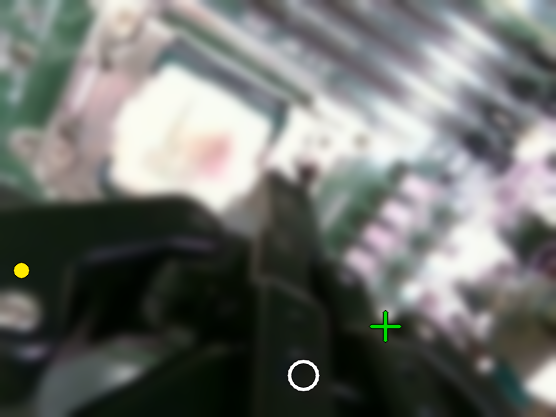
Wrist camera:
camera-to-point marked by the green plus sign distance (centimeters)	12.2
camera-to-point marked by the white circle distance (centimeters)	8.0
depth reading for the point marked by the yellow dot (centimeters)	7.6
